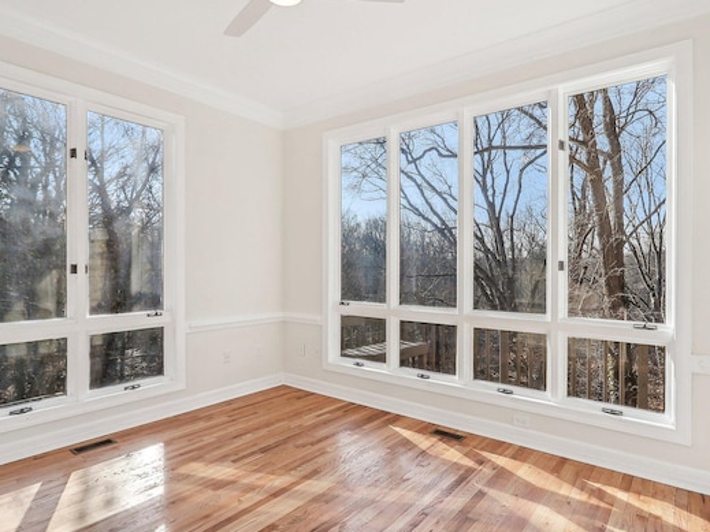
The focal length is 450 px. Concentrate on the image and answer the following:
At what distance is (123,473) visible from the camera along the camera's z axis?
2857 mm

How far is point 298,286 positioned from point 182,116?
6.29 feet

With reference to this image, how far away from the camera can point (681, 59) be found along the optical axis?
2559mm

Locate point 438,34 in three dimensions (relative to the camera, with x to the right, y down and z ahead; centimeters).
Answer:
(59, -161, 313)

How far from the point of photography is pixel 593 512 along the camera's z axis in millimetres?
2282

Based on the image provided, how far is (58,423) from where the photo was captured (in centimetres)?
333

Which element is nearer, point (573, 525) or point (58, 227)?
point (573, 525)

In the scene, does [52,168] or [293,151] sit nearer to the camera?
[52,168]

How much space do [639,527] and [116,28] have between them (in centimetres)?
436

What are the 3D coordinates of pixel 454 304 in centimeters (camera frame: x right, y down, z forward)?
(85, 32, 372)

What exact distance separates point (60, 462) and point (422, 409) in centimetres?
260

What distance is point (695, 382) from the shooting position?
250 centimetres

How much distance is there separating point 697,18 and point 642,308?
1.74m

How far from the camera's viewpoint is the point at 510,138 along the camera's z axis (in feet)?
11.2

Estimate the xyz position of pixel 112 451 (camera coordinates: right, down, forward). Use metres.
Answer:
(-1.68, 1.30, 3.21)

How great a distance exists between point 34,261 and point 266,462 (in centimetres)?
212

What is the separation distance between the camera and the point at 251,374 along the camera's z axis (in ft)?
15.1

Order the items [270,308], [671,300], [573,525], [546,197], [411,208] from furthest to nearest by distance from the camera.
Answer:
[270,308] > [411,208] > [546,197] > [671,300] > [573,525]

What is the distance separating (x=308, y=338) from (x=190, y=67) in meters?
2.68

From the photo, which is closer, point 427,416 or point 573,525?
point 573,525

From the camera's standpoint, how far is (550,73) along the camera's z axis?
10.2 ft

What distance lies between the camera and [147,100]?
3839mm

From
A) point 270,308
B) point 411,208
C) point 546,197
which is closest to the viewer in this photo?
point 546,197
